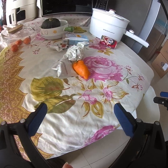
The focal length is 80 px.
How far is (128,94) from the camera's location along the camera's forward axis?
0.776 feet

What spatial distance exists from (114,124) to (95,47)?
1.082ft

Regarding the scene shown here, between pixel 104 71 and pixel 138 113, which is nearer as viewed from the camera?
pixel 104 71

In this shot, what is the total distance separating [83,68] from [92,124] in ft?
0.521

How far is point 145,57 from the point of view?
0.681 m

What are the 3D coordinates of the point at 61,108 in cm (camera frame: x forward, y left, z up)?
(19.0, 5.8, -6.2)

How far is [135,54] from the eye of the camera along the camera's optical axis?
40.6 cm

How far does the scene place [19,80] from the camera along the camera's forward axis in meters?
0.202

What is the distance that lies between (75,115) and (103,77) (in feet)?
0.491

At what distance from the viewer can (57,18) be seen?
35.5cm

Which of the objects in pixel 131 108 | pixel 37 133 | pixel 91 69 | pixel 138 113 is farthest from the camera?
pixel 138 113

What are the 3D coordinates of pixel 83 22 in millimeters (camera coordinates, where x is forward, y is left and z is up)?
(470, 0, 456)

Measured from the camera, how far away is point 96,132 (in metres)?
0.172

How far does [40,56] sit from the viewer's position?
272 mm

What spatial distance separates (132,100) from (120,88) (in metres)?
0.061

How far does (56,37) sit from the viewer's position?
32.2 centimetres

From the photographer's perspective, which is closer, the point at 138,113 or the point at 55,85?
the point at 55,85
